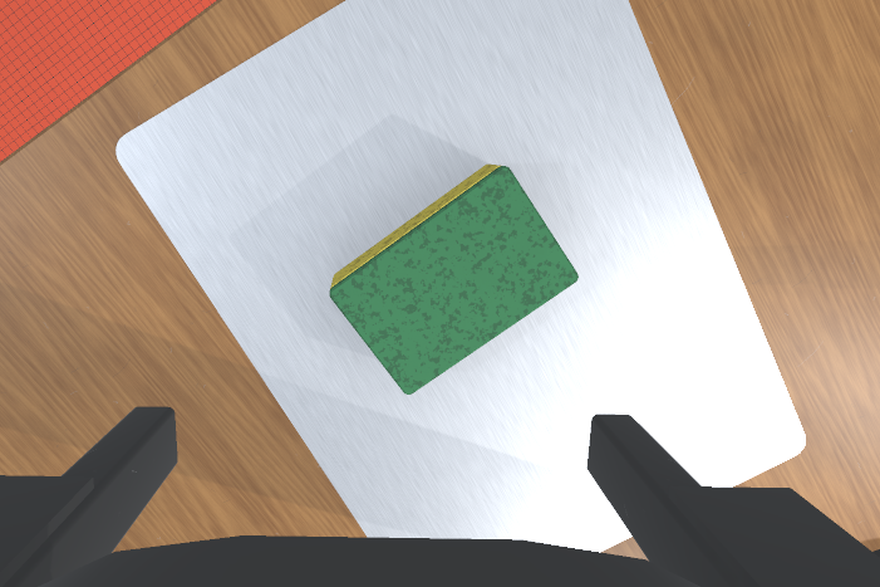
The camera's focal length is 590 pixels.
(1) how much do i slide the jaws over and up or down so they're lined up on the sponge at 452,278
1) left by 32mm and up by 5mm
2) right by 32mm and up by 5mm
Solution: 2
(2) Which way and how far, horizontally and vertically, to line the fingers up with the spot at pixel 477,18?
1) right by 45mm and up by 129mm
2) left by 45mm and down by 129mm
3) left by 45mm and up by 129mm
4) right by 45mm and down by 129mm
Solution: 1
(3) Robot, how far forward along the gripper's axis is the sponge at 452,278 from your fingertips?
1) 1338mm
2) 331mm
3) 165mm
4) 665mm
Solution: 3
